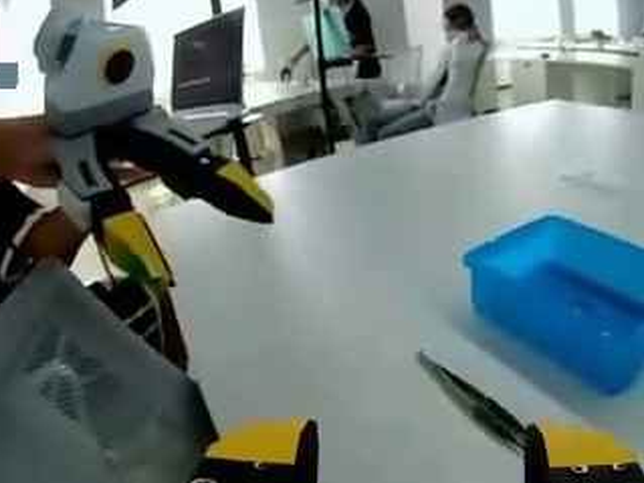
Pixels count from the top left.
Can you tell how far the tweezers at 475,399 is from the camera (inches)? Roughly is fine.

10 inches

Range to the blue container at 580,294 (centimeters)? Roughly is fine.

33 centimeters

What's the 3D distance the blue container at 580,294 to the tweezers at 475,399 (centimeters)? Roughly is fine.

15 centimeters

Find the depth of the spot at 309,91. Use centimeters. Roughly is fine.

224 centimeters

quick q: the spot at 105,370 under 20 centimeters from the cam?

no

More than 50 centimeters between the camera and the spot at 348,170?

yes

